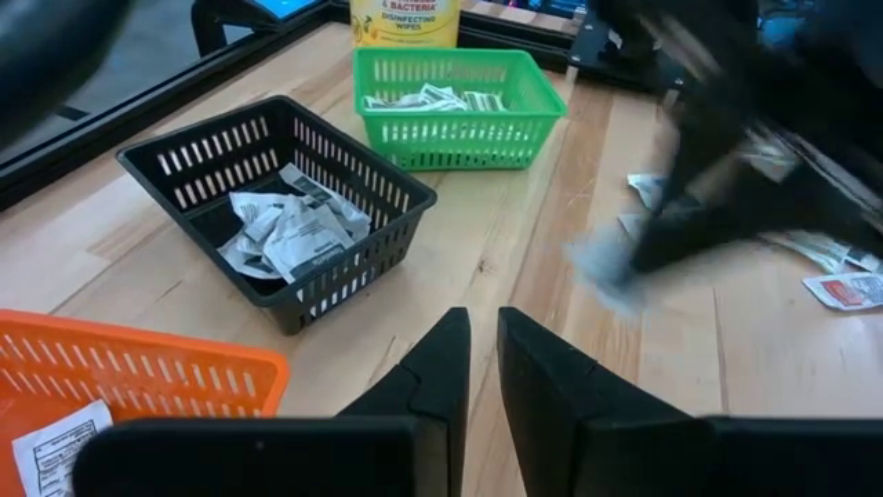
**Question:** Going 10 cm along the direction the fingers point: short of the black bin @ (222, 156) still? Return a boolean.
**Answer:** True

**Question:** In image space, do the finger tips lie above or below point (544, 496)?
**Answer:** Above.

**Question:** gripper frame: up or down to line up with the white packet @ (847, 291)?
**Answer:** Down.

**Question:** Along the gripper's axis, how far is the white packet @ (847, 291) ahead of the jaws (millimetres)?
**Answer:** Approx. 176 mm.

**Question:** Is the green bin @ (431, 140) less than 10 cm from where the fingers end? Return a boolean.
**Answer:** False

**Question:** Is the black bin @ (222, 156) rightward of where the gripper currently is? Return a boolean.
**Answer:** False

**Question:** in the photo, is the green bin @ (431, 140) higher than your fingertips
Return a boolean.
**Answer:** True.

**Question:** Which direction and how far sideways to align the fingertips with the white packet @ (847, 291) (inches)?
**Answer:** Right by 10.3 in.

